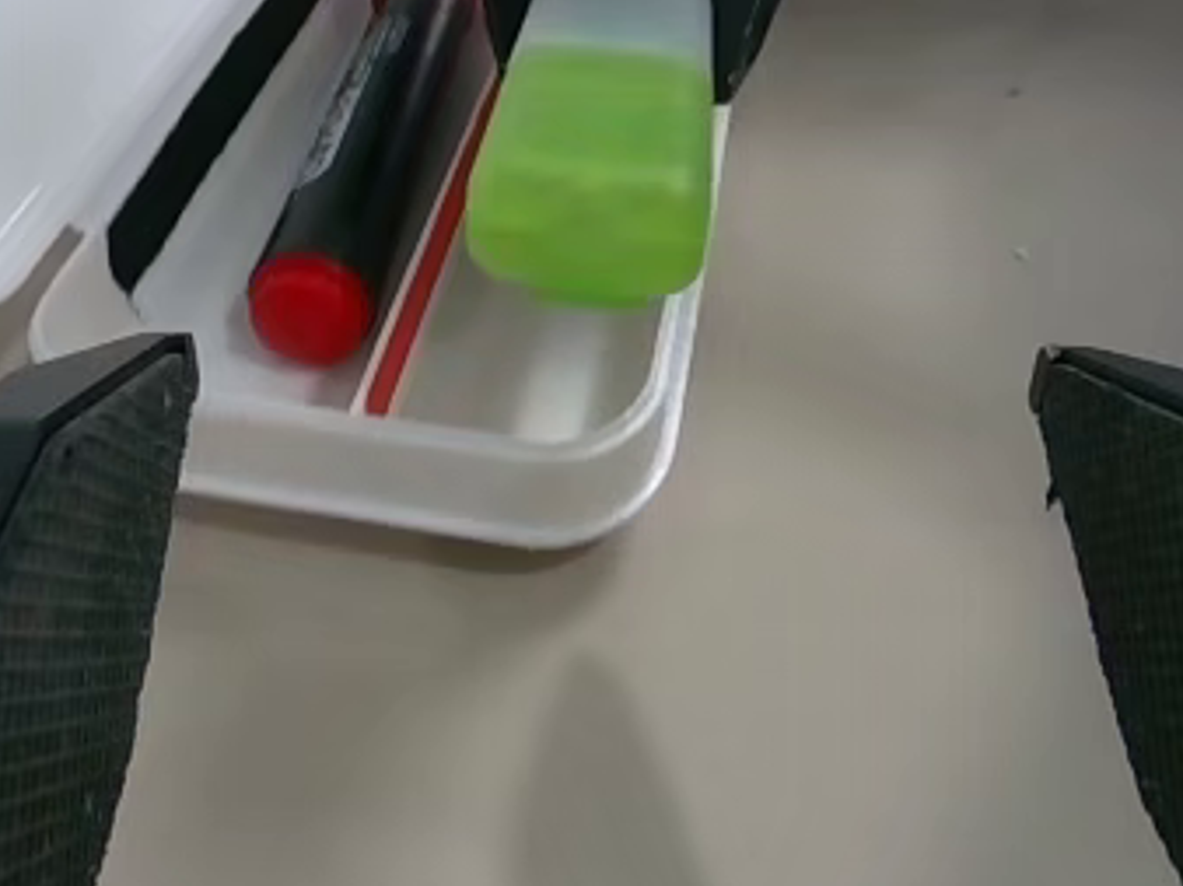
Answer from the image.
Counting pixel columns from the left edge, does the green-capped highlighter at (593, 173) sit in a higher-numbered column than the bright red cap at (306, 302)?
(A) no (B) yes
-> B
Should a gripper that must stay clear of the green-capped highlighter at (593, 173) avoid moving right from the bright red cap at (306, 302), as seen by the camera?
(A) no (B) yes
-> B
